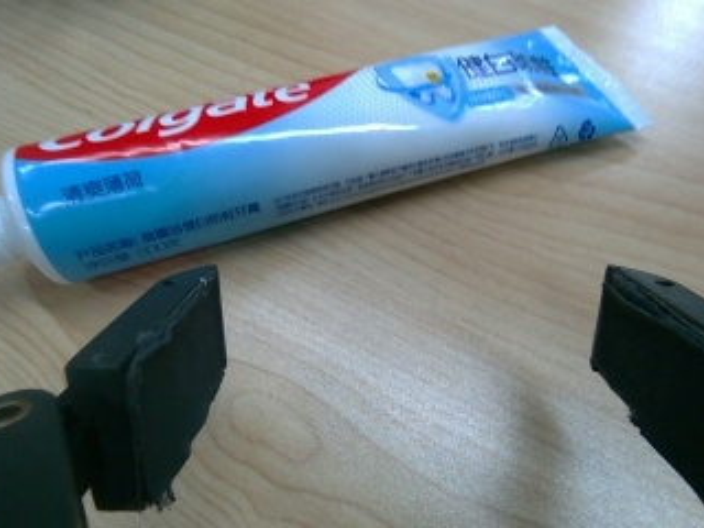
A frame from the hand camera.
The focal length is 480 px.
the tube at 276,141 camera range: 12.7 cm
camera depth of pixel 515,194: 15.3 cm
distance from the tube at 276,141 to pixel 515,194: 7.8 cm
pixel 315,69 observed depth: 19.1 cm
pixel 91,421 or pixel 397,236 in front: Pixel 91,421
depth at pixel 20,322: 13.6 cm
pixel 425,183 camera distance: 15.7 cm
